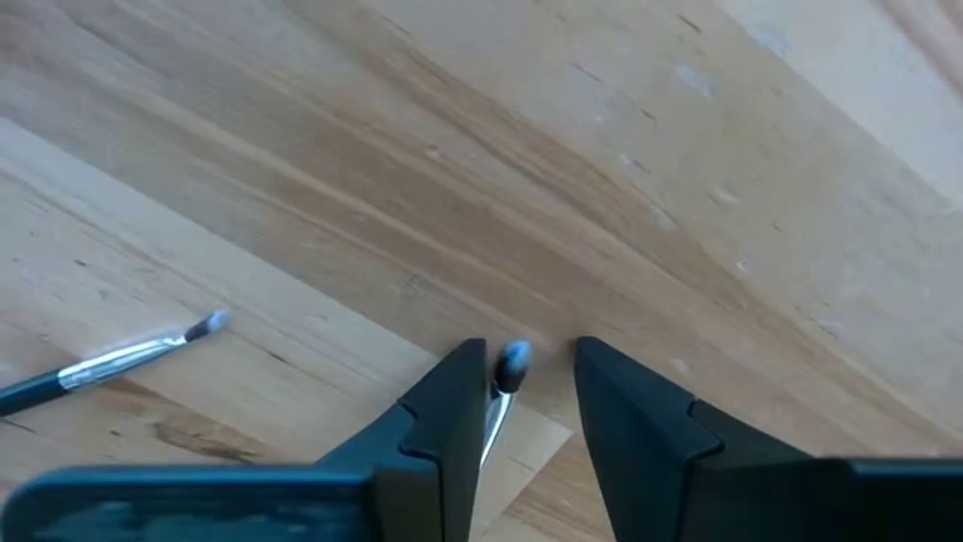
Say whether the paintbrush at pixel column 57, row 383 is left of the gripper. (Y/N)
Y

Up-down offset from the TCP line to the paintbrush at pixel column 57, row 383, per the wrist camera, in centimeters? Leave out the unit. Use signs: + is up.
-0.6

